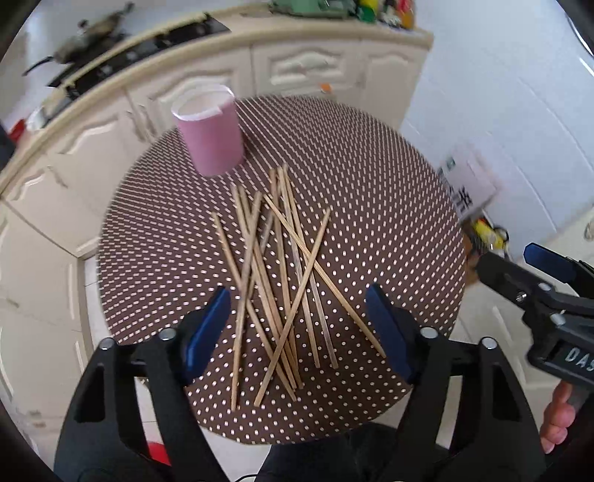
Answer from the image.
Is the point at 351,398 or the point at 379,79 the nearer one?
=> the point at 351,398
Estimate how far from the lens the point at 240,184 is. [m]
=> 0.315 m
the camera and the point at 403,106 less than 2 m apart?
=> yes
Find how much deeper the point at 335,424 is than the point at 134,357 in this image. [m]
=> 0.113 m
camera to the point at 431,313 distance pls
[m]
=> 0.240 m
